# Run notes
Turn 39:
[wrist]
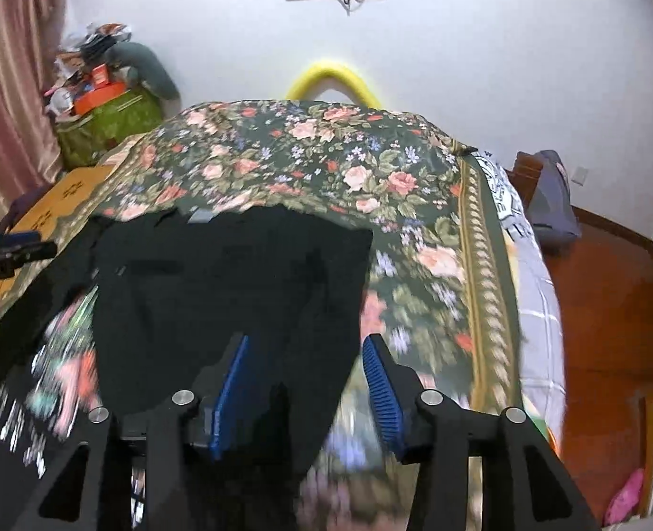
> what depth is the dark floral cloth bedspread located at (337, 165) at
roughly 449 mm
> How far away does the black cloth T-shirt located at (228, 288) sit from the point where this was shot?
roughly 195 mm
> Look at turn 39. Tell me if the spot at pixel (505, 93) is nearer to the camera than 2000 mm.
yes
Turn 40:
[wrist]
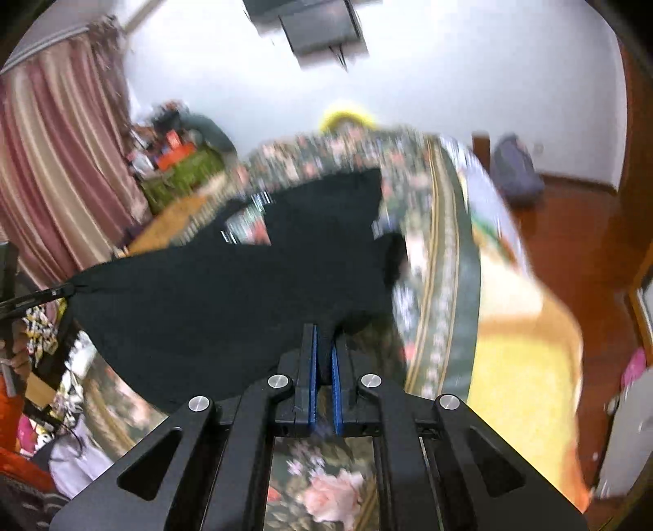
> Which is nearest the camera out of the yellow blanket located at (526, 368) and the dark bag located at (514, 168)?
the yellow blanket
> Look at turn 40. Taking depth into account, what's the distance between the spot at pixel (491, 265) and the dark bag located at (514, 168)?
roughly 1189 mm
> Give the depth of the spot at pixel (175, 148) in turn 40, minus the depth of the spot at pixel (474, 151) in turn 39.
865 mm
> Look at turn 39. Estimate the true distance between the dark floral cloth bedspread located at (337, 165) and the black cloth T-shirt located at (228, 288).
roughly 320 mm
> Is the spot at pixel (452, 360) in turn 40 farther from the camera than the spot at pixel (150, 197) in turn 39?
no
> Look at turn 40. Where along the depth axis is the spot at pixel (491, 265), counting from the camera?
roughly 258 mm
